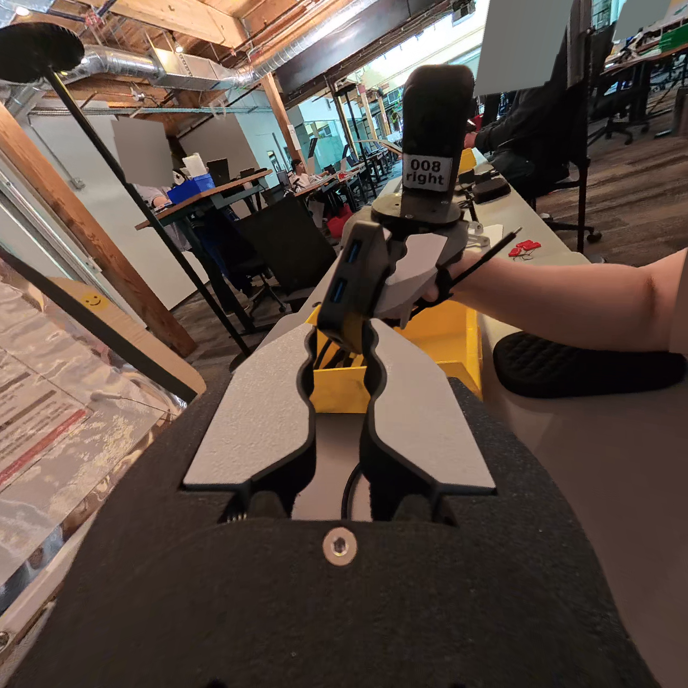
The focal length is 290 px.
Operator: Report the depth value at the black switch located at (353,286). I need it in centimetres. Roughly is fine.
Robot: Roughly 14 centimetres.
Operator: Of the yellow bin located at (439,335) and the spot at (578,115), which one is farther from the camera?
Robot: The spot at (578,115) sits farther back.
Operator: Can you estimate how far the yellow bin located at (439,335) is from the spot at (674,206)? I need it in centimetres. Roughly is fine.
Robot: Roughly 254 centimetres in a straight line.
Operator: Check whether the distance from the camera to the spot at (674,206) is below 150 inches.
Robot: yes
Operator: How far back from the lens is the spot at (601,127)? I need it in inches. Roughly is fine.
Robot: It's 150 inches away.
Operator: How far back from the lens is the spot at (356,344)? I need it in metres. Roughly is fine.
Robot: It's roughly 0.16 metres from the lens.
